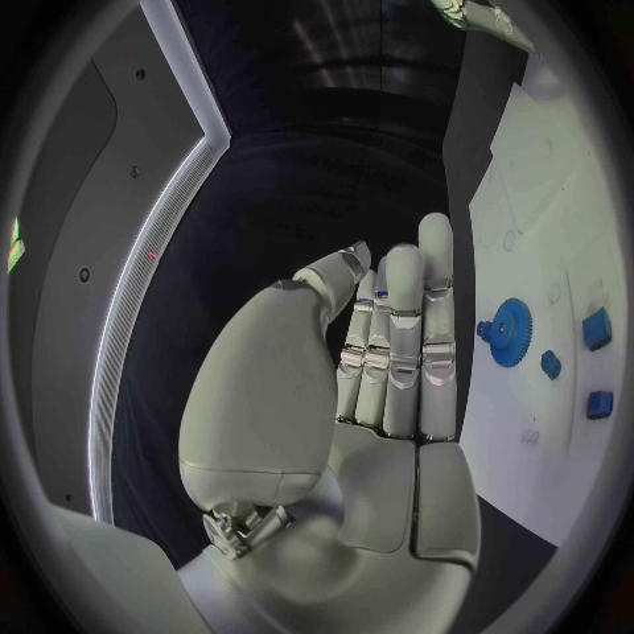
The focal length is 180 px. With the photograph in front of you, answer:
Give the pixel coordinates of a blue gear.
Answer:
[506, 324]

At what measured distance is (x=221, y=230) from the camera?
873 mm

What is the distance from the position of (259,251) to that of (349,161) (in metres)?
0.622

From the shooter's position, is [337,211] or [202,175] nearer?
[337,211]

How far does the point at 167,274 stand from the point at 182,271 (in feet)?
0.570

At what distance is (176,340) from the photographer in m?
0.758

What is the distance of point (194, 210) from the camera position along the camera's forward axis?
995 millimetres

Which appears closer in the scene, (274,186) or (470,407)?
(470,407)

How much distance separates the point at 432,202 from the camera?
0.692 m

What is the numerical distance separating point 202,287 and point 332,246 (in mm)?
661

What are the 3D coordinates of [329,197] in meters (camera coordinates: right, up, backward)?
(0.046, 0.462, -0.789)

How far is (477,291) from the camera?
0.235 metres

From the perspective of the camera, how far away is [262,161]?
3.197ft

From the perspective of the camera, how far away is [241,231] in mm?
838

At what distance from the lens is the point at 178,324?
777mm

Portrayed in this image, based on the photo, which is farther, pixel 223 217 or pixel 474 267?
pixel 223 217

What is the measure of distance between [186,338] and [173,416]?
0.331 m

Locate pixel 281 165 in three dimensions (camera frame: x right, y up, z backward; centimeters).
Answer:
(-22.7, 73.1, -92.0)
